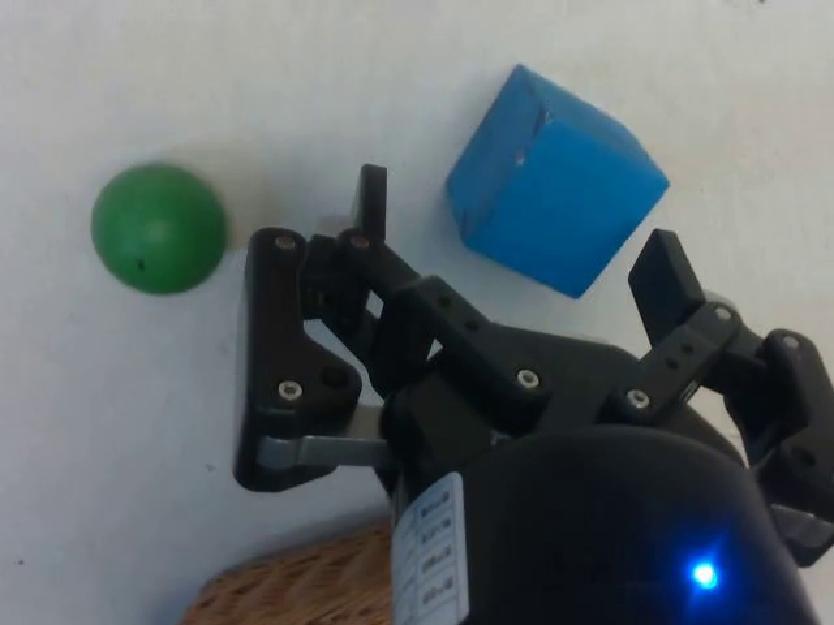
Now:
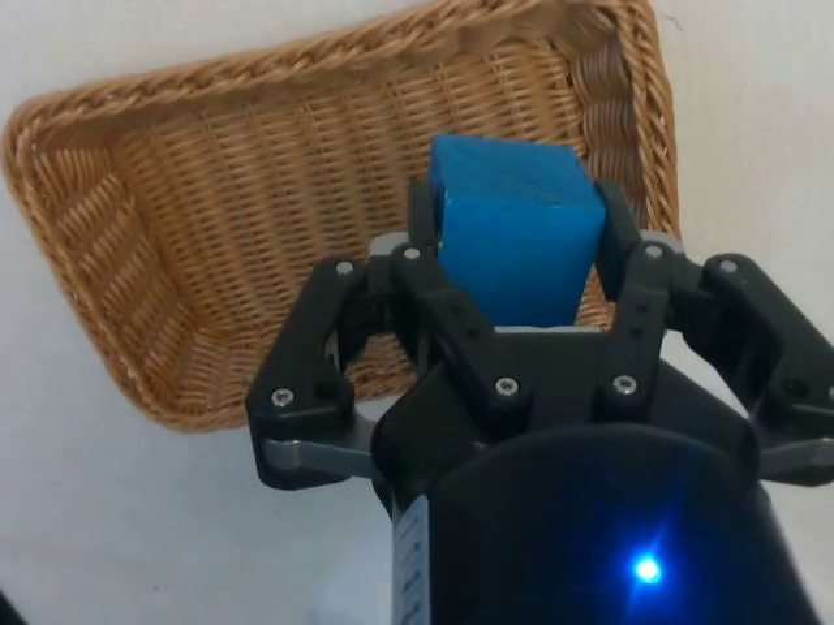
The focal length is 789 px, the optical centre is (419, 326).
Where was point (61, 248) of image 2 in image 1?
out of view
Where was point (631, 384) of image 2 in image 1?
moved
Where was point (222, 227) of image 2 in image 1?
out of view
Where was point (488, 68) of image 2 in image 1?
hidden
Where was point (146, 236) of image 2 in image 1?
out of view
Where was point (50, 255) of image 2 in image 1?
out of view
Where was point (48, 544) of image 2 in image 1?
out of view
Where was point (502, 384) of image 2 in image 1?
moved
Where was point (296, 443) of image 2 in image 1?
moved
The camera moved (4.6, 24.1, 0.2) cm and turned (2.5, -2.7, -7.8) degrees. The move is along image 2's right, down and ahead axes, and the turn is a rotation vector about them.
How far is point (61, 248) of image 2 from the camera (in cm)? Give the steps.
Same point in image 1: out of view, so can't triangulate
Depth by eye ≈ 38.0 cm
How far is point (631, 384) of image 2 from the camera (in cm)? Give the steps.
Same point in image 1: it moved, so can't triangulate
Depth by eye ≈ 13.7 cm
